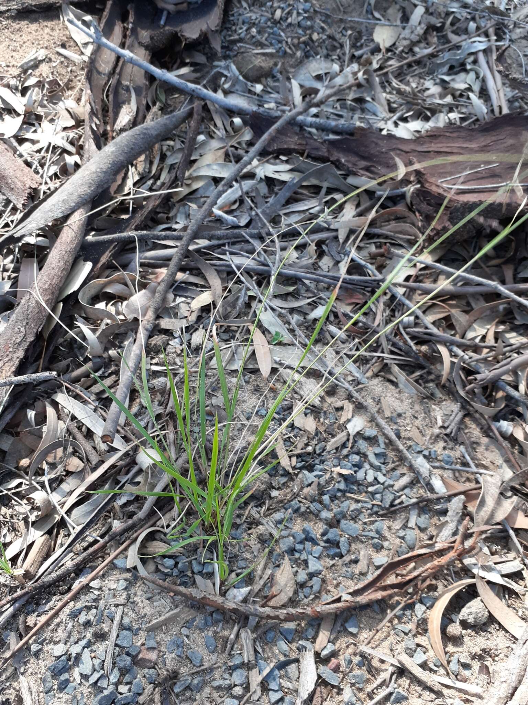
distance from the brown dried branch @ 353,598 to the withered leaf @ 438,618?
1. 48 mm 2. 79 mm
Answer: 2.
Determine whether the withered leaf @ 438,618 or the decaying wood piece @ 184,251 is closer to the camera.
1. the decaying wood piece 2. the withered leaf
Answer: 2.
